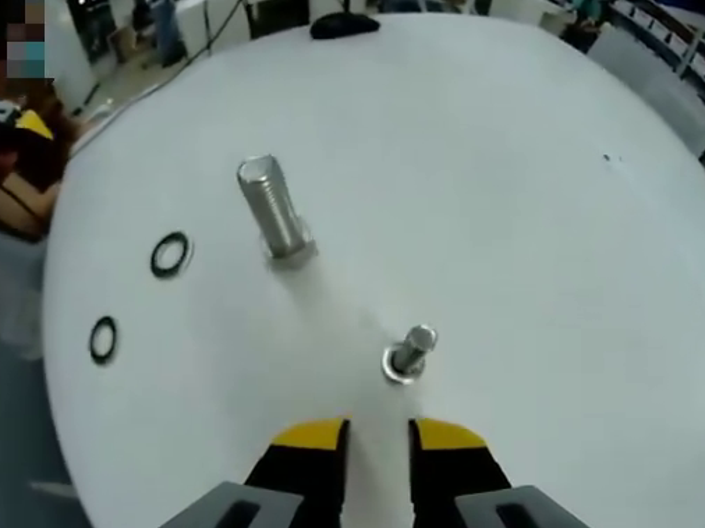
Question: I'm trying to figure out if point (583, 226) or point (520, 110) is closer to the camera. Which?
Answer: point (583, 226)

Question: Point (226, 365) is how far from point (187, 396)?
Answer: About 3.1 centimeters, straight-line.

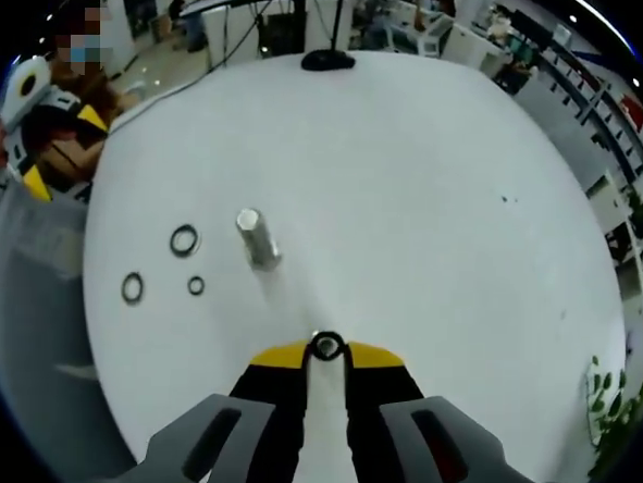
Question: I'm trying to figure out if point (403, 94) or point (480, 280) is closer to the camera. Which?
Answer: point (480, 280)

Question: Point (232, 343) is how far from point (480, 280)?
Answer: About 26.0 centimeters, straight-line.

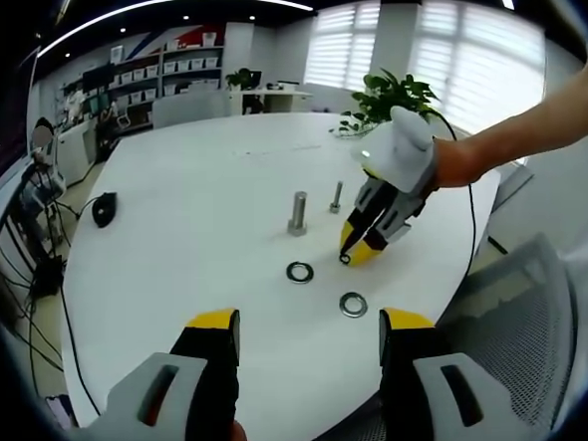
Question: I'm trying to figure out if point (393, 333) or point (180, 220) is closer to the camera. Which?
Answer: point (393, 333)

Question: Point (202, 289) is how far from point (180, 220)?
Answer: About 15.2 centimeters, straight-line.

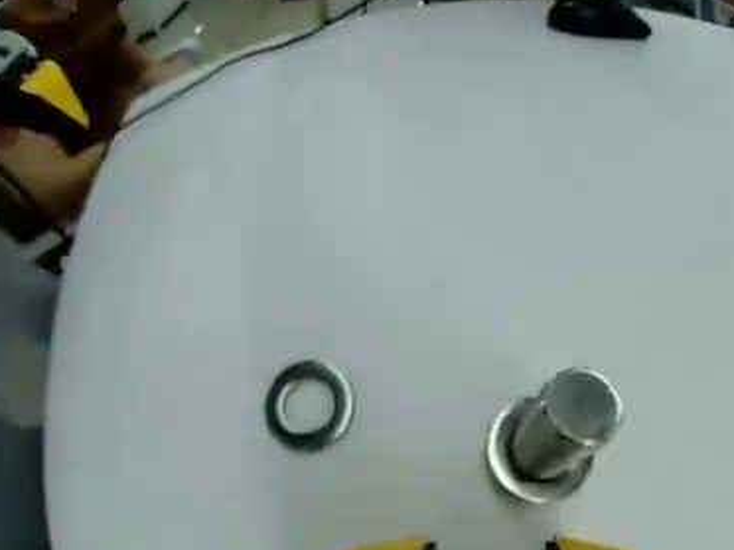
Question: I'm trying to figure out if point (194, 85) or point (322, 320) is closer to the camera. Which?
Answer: point (322, 320)

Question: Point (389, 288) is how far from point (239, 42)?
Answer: About 284.6 centimeters, straight-line.

